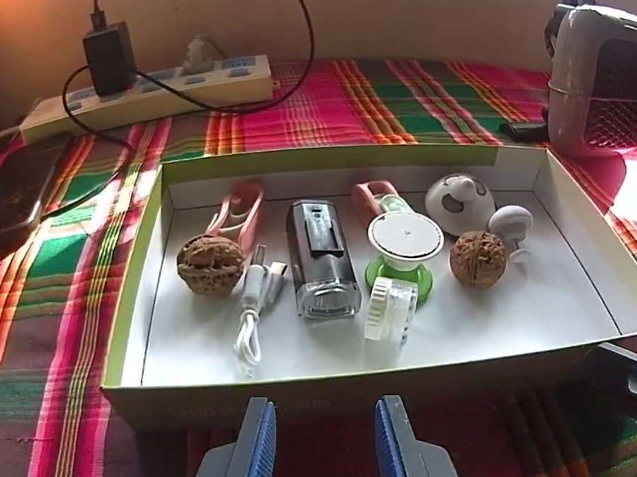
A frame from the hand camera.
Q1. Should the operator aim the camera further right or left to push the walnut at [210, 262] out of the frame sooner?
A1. right

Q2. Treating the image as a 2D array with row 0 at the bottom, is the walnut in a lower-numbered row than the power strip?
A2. yes

